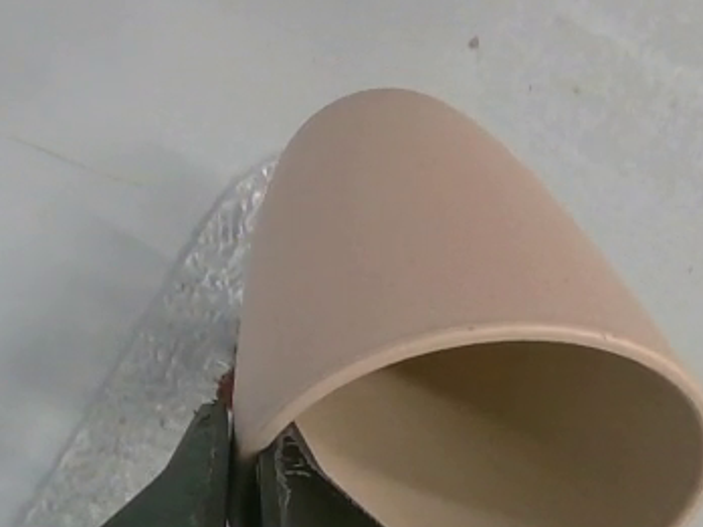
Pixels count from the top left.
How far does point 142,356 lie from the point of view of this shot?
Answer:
Roughly 35.2cm.
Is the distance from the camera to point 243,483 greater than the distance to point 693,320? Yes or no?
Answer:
No.
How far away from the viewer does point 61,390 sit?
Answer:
Roughly 35.4cm.
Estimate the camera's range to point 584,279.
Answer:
Roughly 12.0cm.
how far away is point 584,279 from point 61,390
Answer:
Roughly 29.5cm.
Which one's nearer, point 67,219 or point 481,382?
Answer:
Point 481,382.
